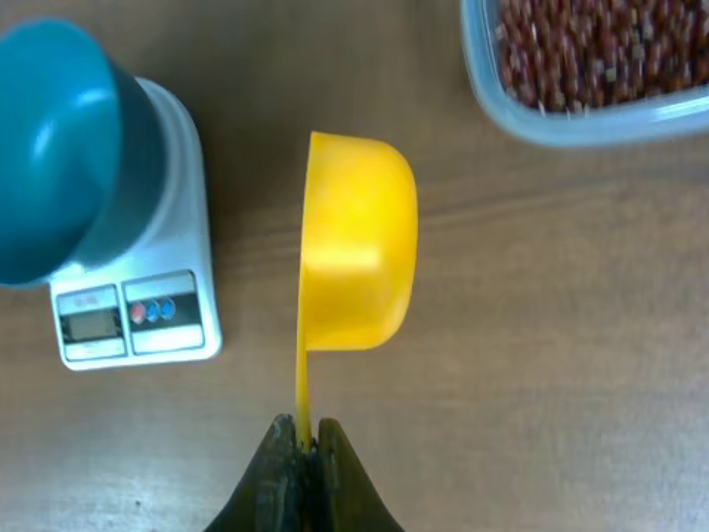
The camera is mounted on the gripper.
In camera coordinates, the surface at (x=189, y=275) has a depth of 32.9 cm.
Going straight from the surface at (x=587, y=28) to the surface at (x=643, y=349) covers 16.0 cm.
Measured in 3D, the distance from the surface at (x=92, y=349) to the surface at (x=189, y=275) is 11.4 cm.
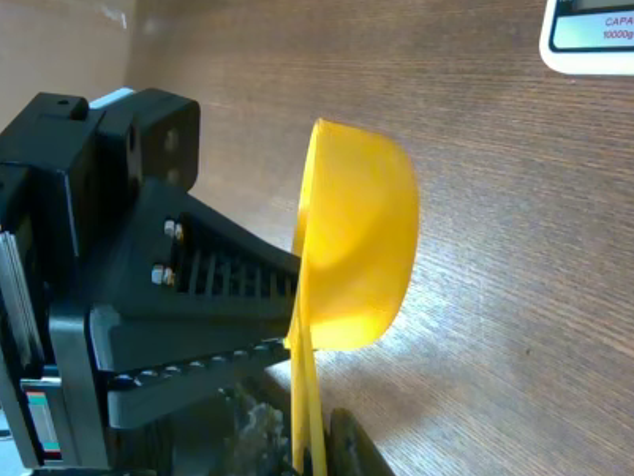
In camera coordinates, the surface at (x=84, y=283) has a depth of 12.4 cm.
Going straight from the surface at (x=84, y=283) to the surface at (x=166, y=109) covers 8.9 cm.
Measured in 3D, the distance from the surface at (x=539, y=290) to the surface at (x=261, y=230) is 25.8 cm.
